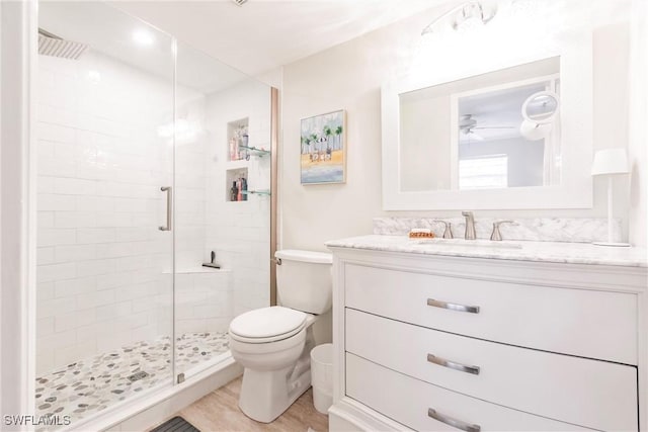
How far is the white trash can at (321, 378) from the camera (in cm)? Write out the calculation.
Edges: (322, 343), (322, 413)
True size ~ 37.9 cm
Size in pixels = 413 - 343 = 70 px
Focal length ~ 280 px
Depth = focal length * true size / size in pixels = 280 * 37.9 / 70 = 151.6 cm
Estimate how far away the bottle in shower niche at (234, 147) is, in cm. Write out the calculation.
Edges: (234, 137), (234, 160)
True size ~ 20.0 cm
Size in pixels = 160 - 137 = 23 px
Depth = focal length * true size / size in pixels = 280 * 20.0 / 23 = 243.5 cm
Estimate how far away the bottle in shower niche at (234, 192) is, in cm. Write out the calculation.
Edges: (234, 180), (234, 201)
True size ~ 17.5 cm
Size in pixels = 201 - 180 = 21 px
Depth = focal length * true size / size in pixels = 280 * 17.5 / 21 = 233.3 cm
